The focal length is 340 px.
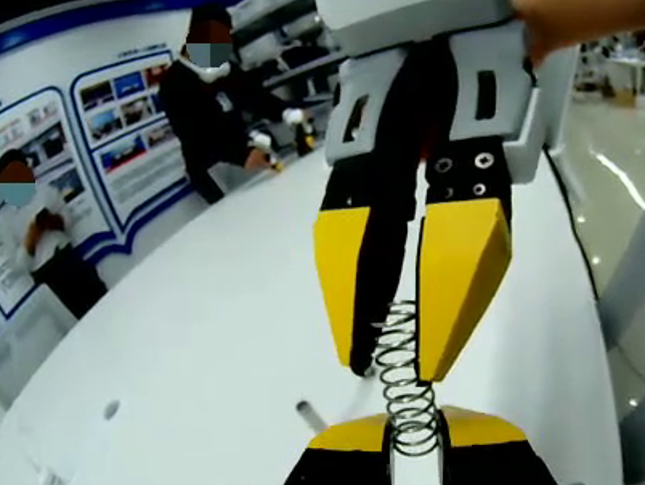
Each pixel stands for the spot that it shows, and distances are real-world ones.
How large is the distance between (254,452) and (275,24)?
3102 millimetres

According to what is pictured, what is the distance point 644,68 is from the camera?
254.8 centimetres

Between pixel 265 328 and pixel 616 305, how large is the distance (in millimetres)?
419

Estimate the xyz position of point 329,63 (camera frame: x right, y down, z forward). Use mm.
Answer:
(-8, -1232, 2132)

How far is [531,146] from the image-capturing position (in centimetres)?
8.4

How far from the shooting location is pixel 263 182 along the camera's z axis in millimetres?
1365

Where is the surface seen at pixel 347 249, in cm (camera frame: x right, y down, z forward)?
(0.7, 0.2, 9.9)

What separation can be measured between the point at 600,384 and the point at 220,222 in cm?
104.6

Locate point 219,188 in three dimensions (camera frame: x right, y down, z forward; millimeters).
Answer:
(-470, -236, 1462)

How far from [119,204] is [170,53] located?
1272 mm

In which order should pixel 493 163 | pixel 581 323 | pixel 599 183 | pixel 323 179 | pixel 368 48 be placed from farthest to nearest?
pixel 599 183, pixel 323 179, pixel 581 323, pixel 368 48, pixel 493 163

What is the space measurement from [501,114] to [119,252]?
2399mm

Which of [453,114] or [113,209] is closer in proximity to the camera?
[453,114]

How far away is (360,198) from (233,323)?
0.43 m

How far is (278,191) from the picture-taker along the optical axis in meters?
1.11

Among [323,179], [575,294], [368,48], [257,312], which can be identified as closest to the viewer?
[368,48]

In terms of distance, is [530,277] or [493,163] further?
[530,277]

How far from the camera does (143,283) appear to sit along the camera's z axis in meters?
0.85

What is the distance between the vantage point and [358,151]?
114 mm

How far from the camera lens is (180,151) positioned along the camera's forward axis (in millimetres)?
2438

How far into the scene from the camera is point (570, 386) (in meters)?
0.20

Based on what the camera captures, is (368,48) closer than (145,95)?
Yes

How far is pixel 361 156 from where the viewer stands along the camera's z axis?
0.371ft
